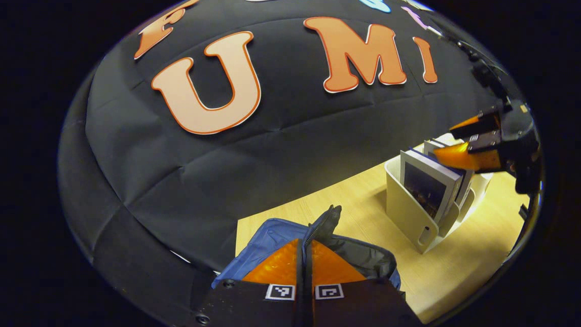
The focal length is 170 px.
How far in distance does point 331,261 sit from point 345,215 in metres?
0.43

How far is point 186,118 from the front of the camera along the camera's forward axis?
39.6 cm

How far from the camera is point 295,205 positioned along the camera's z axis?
61.1 cm

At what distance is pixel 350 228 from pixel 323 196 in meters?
0.20

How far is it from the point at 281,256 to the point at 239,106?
1.384 feet

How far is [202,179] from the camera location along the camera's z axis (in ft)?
1.66

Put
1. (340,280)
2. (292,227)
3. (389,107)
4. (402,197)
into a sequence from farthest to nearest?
(389,107), (292,227), (402,197), (340,280)

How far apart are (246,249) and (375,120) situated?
61.4 centimetres

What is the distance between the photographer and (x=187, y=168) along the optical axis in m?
0.47

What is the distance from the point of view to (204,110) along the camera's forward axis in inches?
15.58

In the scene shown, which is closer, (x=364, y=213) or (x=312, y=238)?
(x=312, y=238)

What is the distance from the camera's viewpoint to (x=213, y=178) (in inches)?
20.20

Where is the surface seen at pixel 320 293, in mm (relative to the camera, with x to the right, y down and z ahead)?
(14, 75, 56)

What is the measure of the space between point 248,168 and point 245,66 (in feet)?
1.17

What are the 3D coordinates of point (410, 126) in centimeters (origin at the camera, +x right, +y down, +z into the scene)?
(51.3, -19.2, 54.4)

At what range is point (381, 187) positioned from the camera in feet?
1.71

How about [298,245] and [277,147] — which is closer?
[298,245]

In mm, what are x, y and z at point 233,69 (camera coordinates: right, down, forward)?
(-152, -282, 342)

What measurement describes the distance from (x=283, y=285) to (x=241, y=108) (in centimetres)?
44.8

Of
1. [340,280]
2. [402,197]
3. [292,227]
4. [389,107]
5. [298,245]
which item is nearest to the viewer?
[340,280]

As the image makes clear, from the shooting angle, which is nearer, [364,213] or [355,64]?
[355,64]

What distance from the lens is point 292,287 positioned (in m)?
0.06

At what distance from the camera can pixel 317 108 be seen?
1.475 ft
